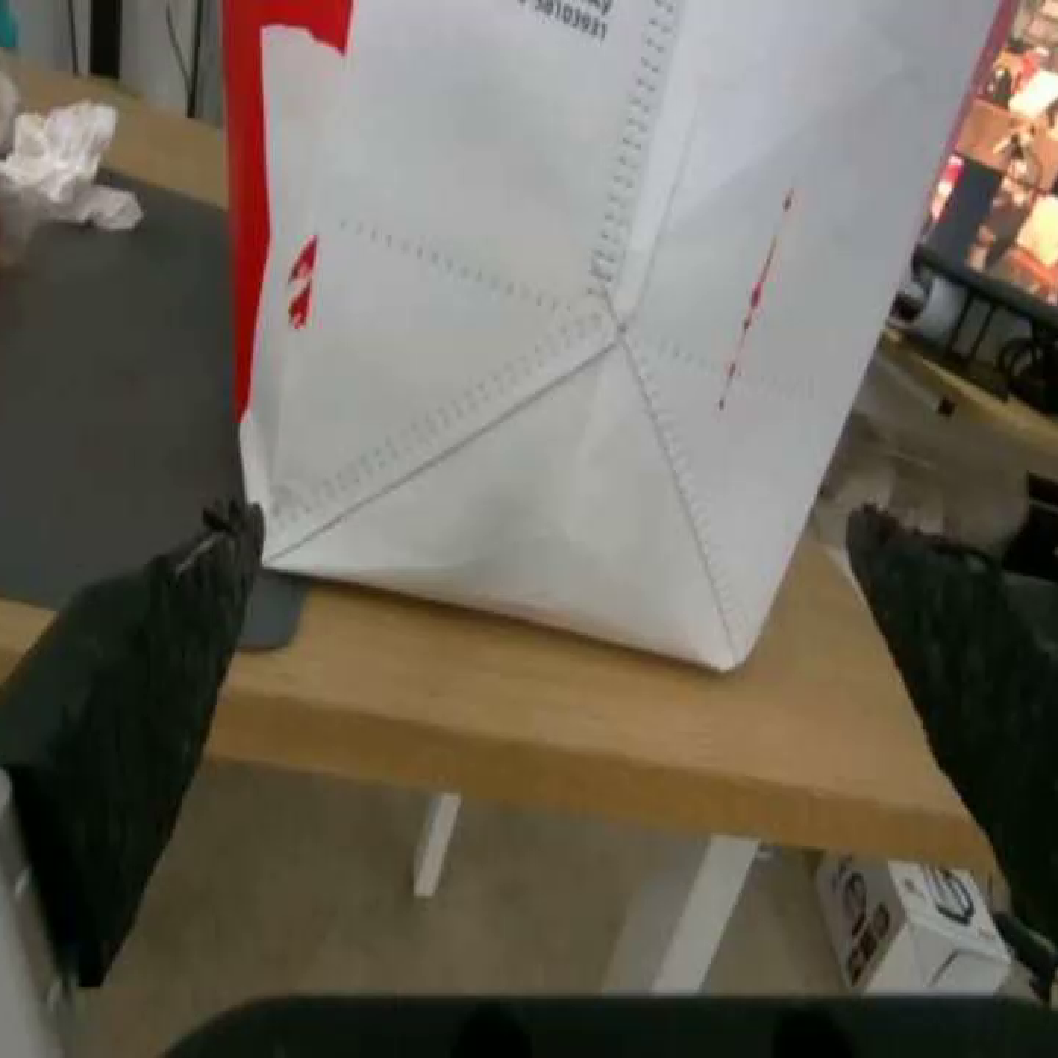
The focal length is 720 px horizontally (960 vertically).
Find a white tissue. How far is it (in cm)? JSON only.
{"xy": [60, 144], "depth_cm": 41.3}
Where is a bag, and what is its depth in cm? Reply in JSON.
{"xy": [570, 252], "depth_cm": 22.8}
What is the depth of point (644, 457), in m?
0.250
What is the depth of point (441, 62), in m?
0.213
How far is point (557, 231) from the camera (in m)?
0.226
